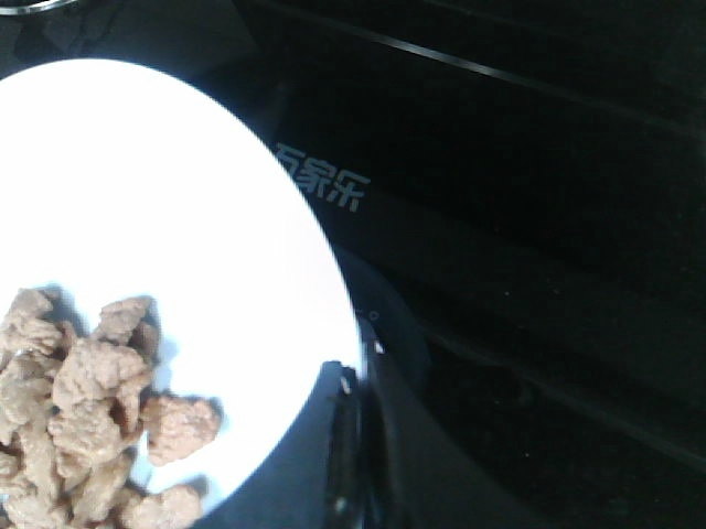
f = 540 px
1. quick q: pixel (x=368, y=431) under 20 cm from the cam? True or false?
true
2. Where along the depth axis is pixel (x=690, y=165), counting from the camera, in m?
0.193 m
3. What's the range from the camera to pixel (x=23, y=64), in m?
0.274 m
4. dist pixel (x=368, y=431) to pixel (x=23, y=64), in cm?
27.3 cm
